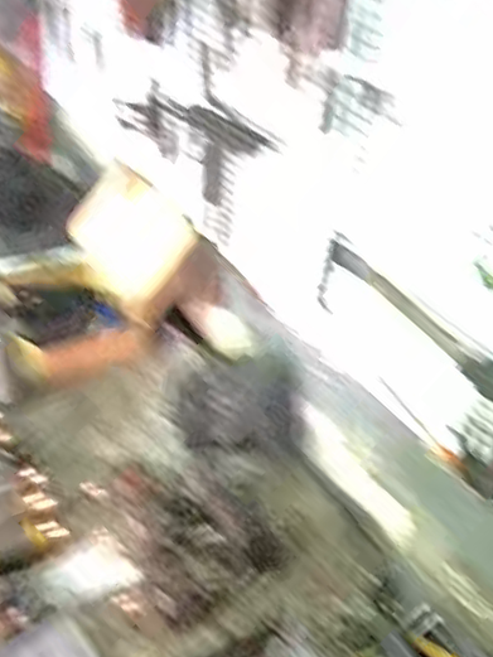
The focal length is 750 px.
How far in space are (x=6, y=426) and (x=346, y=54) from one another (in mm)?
787

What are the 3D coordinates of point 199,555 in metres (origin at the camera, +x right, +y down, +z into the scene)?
(-0.067, 0.322, 1.038)

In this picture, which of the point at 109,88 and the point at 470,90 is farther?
the point at 109,88

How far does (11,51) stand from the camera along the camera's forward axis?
1.865 m

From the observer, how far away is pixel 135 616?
97.8 centimetres

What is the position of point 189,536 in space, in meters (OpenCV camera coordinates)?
(-0.083, 0.302, 1.062)

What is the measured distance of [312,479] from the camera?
121.5 cm

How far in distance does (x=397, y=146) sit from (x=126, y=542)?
2.128ft

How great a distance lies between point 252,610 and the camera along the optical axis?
3.384 ft

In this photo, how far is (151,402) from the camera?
133.0 centimetres

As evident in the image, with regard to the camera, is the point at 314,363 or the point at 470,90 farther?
the point at 314,363

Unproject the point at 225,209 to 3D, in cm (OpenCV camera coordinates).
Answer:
(-3.9, -20.0, 128.2)

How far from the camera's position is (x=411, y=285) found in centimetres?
95.1

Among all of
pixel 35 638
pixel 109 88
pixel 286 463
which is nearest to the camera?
pixel 35 638

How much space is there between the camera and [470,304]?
855 mm

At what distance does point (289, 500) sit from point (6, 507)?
0.444 metres

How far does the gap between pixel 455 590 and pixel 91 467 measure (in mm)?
583

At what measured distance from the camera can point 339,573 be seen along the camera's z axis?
1144 millimetres

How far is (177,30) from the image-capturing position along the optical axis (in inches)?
48.56

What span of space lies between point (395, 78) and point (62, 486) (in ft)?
2.448

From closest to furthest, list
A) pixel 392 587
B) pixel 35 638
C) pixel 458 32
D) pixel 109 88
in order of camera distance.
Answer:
1. pixel 458 32
2. pixel 35 638
3. pixel 392 587
4. pixel 109 88

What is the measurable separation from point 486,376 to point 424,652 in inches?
17.01

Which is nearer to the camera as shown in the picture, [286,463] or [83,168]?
[286,463]
